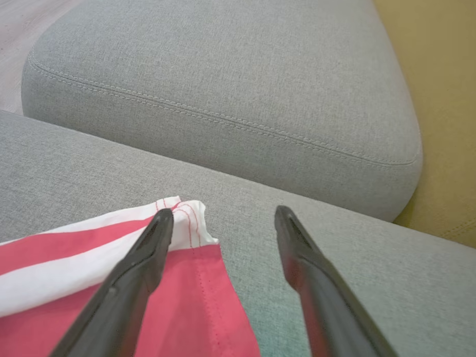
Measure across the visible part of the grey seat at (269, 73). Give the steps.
Physical size ≈ 48.7 cm
Opposite edges: (65, 15), (415, 116)
Size in the image = √((415 - 65)² + (116 - 15)²) = 364 px
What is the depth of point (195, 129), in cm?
30.5
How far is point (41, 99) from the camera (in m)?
0.319
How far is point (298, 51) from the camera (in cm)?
33.8
